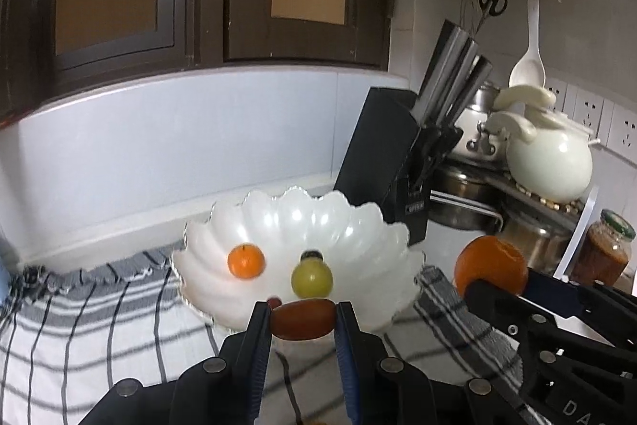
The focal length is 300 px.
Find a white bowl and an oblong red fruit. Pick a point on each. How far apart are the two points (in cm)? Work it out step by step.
White bowl: at (353, 221), depth ~ 41.3 cm
Oblong red fruit: at (304, 318), depth ~ 11.2 cm
Gap across the image ~ 8.9 cm
Depth gap = 41.3 - 11.2 = 30.1 cm
Total distance = sqrt(gap across the image**2 + depth gap**2) = sqrt(8.9**2 + 30.1**2) = 31.4 cm
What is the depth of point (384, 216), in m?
0.409
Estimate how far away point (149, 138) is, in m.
0.349
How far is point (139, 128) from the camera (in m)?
0.334
